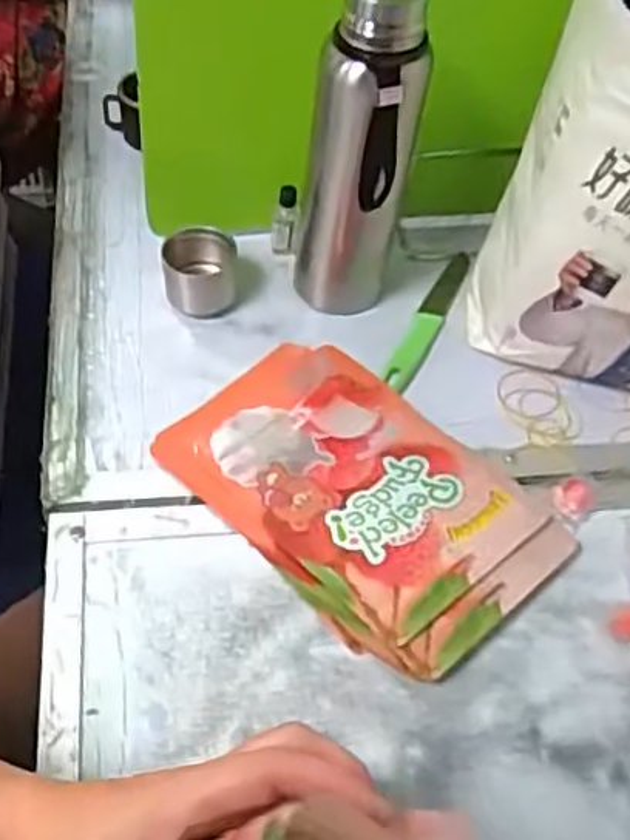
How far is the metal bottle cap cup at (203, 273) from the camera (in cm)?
73.8
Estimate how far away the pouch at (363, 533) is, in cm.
62.2
